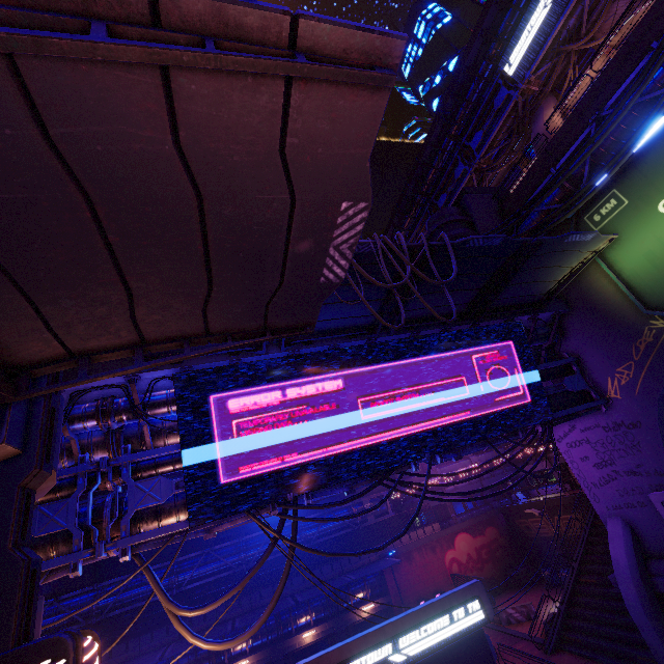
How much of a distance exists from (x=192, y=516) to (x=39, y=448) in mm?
6112

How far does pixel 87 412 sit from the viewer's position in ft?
33.1

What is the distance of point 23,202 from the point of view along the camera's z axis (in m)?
2.66

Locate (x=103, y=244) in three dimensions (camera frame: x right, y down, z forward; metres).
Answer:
(-2.21, -0.85, 3.20)

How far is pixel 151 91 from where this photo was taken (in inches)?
91.4

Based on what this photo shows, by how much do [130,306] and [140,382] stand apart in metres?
7.74

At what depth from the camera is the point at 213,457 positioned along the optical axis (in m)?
9.80

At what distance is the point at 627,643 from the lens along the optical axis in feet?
54.1

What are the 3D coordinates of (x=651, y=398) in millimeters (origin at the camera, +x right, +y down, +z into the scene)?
(13190, 2767, 13727)

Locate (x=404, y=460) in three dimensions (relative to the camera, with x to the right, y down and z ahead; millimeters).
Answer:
(2499, 4441, 11508)

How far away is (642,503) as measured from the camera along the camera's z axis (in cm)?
1449

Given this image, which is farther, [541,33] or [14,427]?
[541,33]

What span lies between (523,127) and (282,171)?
47.3 metres

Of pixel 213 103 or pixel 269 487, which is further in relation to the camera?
pixel 269 487

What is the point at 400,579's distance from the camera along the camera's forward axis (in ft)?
94.7

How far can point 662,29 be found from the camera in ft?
46.4

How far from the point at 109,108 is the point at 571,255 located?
49.2 ft

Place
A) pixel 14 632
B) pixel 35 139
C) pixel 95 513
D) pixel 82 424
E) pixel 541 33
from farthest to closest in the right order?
pixel 541 33 → pixel 82 424 → pixel 95 513 → pixel 14 632 → pixel 35 139

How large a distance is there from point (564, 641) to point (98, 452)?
26520 mm

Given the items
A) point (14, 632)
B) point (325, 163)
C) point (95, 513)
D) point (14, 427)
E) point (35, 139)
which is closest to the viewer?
point (35, 139)

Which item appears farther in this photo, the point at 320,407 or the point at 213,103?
the point at 320,407

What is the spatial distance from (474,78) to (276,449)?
43272 mm

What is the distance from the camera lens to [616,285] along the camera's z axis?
14359 millimetres
